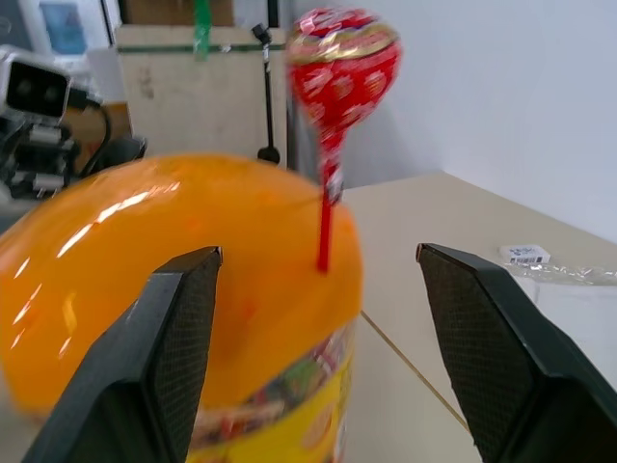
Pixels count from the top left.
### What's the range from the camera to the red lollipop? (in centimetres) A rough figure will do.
10 cm

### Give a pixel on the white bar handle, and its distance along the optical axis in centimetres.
I can't answer that: there isn't a white bar handle in the photo.

